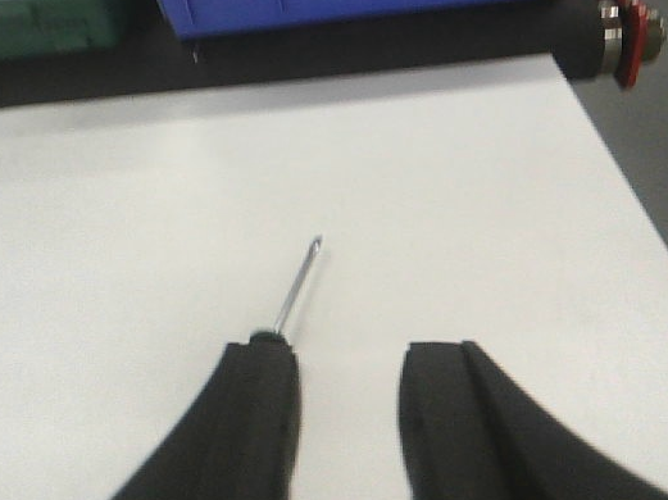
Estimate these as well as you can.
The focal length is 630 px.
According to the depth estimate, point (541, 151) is fifty-four centimetres from the camera.
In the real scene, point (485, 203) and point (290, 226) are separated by sixteen centimetres, point to point.
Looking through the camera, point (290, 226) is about fifty-one centimetres away.
